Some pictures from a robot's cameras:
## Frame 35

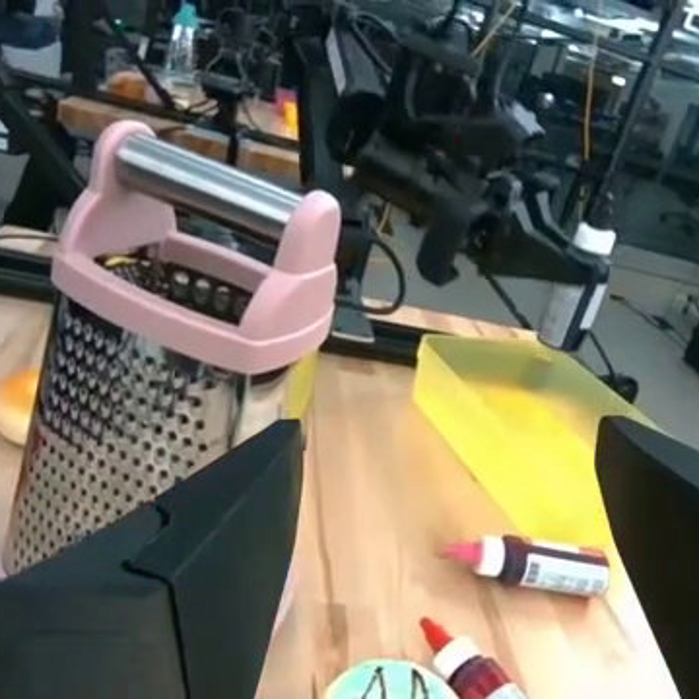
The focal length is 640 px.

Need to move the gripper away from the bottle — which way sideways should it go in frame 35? left
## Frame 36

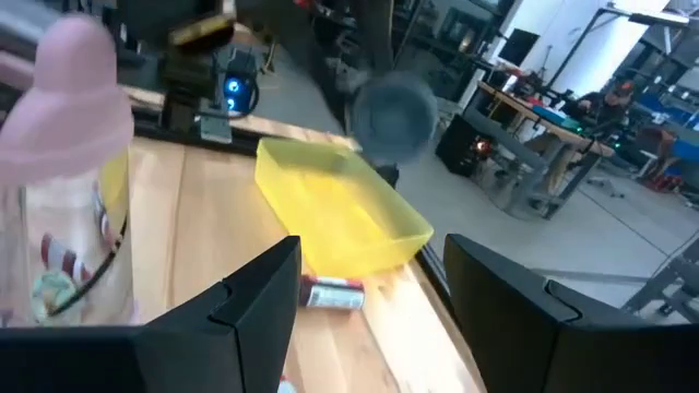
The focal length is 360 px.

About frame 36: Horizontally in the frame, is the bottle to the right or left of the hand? left
